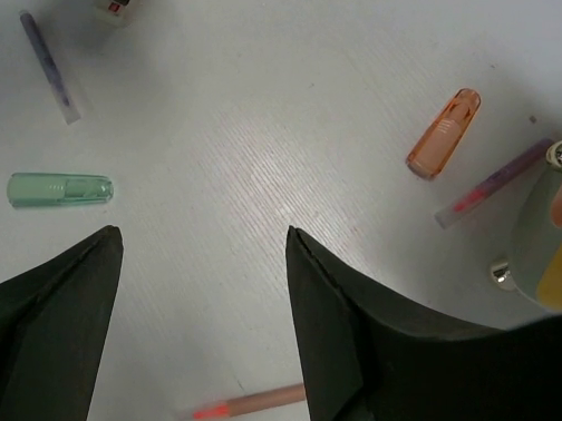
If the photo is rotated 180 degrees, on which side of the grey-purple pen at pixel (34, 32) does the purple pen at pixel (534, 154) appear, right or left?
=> Left
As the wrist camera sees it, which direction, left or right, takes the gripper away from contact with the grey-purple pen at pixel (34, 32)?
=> Right
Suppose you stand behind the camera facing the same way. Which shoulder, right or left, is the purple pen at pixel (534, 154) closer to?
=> Right
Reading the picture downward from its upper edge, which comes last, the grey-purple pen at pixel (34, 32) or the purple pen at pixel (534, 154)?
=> The purple pen
